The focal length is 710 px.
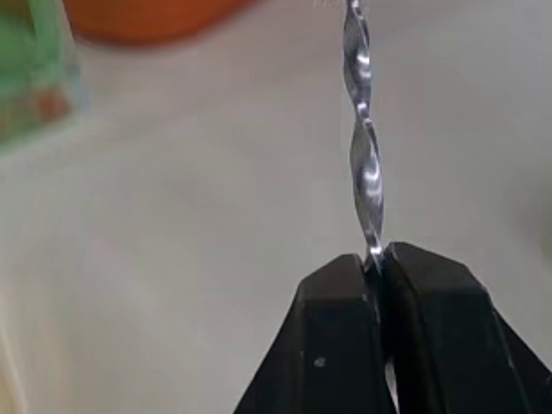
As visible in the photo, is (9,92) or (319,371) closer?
(319,371)

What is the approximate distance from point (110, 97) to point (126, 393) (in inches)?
6.57

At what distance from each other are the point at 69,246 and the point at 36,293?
0.90 inches

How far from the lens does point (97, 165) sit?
29.8cm

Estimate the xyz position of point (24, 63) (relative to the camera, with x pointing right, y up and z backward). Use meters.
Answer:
(-0.108, 0.062, -0.308)

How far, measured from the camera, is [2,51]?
0.988ft

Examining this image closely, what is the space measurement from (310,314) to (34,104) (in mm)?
274

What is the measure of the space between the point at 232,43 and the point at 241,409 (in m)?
0.310

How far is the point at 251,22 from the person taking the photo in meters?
0.375

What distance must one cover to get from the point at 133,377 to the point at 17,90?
6.09 inches

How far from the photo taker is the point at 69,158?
0.304 meters

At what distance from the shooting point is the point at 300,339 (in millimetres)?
70

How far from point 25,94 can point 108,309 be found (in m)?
0.124

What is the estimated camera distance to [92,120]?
12.71 inches

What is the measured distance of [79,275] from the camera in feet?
0.823

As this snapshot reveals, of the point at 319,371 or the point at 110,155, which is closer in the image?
the point at 319,371

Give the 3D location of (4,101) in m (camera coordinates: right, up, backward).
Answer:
(-0.117, 0.045, -0.309)

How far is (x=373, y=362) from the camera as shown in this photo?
6.7 centimetres

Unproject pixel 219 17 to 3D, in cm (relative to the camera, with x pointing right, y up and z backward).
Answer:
(-3.0, 10.1, -37.9)

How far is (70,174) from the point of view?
29.6cm
